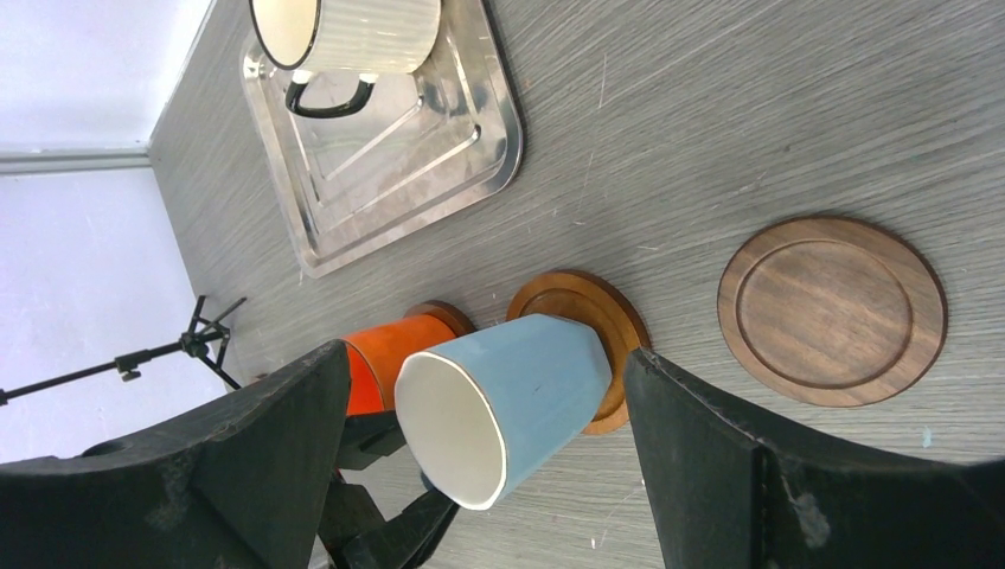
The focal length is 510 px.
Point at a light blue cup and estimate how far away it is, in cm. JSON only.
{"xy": [500, 391], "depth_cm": 23.6}
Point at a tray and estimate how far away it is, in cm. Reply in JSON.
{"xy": [378, 171], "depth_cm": 44.3}
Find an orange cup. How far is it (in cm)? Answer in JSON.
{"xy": [434, 323], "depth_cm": 40.7}
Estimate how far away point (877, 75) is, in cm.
20.2
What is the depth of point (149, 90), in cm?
74.6
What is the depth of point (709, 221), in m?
0.261
